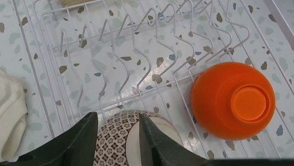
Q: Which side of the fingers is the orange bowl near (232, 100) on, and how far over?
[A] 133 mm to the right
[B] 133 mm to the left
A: [A] 133 mm to the right
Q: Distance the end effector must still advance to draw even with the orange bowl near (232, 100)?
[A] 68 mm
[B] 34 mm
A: [A] 68 mm
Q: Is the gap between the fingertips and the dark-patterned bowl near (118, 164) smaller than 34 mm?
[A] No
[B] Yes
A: [A] No
